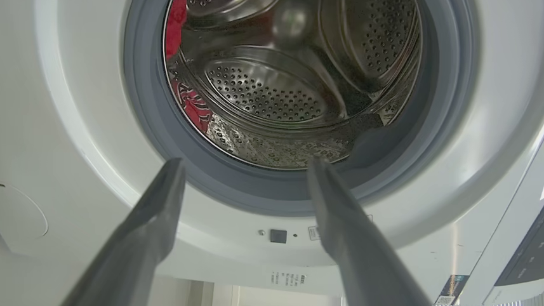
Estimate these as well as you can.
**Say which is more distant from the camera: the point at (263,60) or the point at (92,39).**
point at (263,60)

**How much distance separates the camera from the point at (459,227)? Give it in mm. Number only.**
371

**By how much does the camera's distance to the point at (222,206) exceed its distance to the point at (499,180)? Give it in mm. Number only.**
80

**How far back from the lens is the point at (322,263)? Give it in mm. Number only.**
423

